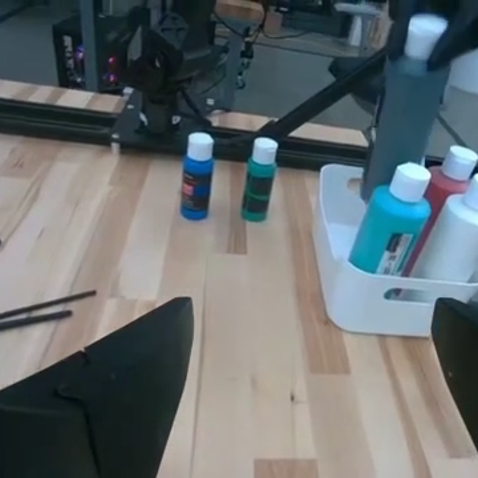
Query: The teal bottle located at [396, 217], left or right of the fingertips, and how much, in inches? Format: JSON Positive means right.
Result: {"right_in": 3.1}
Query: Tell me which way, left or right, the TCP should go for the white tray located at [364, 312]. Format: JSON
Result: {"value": "right"}
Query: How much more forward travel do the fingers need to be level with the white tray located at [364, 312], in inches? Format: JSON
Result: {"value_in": 10.0}
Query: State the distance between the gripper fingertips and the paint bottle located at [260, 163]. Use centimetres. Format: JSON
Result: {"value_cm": 39.6}
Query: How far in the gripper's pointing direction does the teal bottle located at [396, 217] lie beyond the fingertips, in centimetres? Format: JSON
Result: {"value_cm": 23.1}
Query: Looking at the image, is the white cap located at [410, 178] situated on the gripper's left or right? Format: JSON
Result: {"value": "right"}
